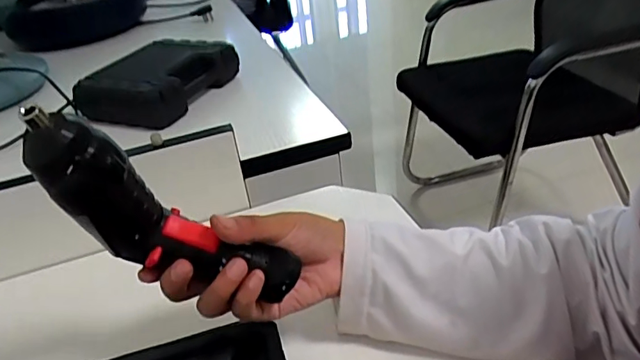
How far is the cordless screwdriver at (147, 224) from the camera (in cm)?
29.0
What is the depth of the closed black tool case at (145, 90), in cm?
78.8
